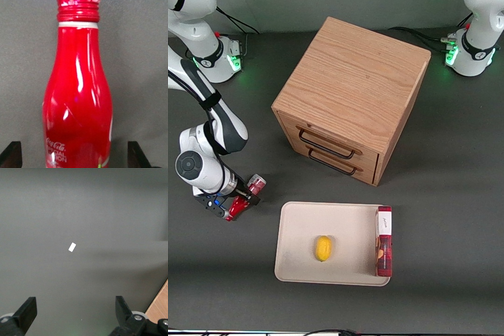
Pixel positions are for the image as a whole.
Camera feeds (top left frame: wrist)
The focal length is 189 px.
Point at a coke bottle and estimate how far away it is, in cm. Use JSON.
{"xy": [76, 100], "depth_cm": 11.2}
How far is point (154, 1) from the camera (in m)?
0.14
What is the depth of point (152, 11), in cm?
14.7
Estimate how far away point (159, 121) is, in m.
0.17
